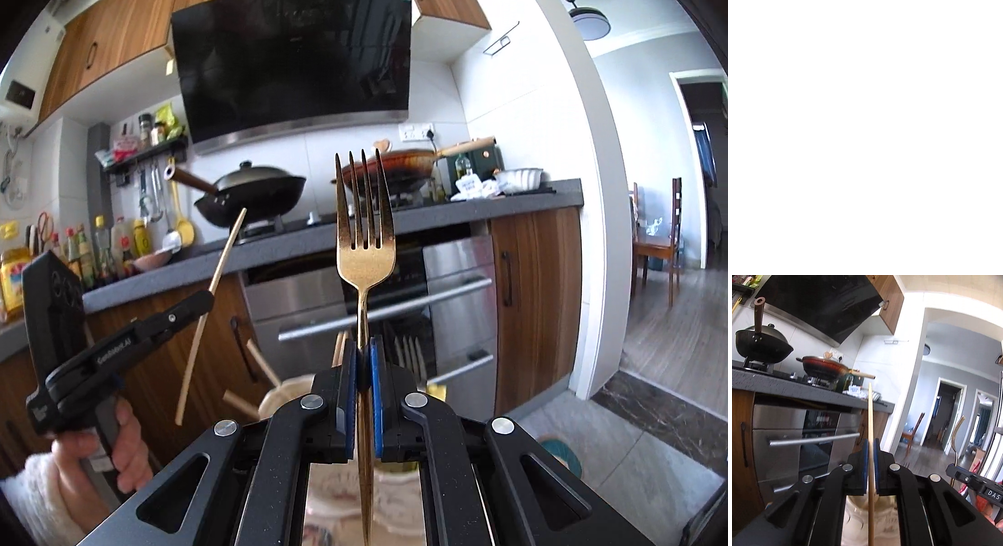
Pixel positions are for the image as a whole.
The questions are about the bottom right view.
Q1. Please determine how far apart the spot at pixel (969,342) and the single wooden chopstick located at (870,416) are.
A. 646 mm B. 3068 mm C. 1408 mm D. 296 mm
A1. B

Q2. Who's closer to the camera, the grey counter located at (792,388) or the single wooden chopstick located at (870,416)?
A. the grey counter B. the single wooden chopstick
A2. B

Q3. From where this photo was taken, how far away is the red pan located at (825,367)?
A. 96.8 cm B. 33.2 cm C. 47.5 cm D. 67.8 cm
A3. D

